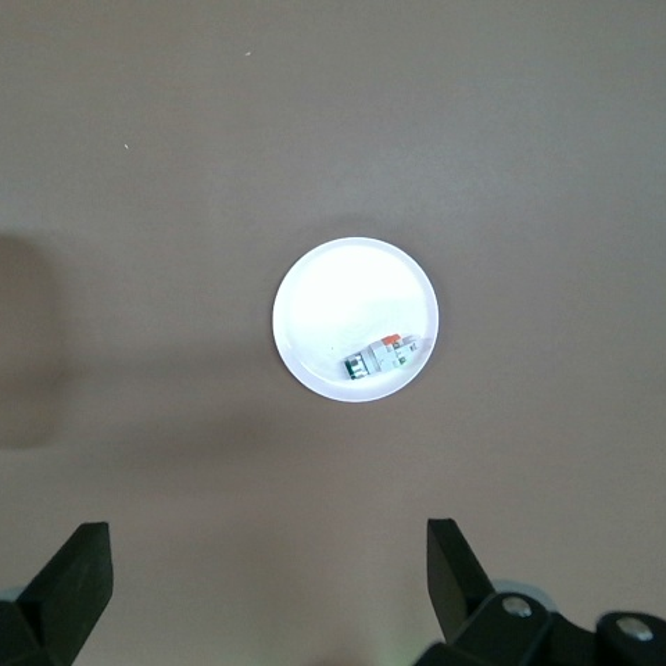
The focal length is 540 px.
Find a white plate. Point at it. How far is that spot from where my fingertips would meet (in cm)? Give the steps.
Where the fingertips would meet: at (269, 530), depth ≈ 16.4 cm
White plate: at (354, 292), depth ≈ 60.7 cm
Forward = object depth - fingertip depth = 60.7 - 16.4 = 44.3 cm
Right of the fingertips ≈ 6.7 cm
Down from the fingertips ≈ -10.8 cm
Straight-line distance = √(forward² + right² + down²) = √(44.3² + 6.7² + (-10.8)²) = 46.1 cm
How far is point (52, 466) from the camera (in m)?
0.649
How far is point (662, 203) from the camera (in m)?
0.588
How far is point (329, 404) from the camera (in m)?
0.630
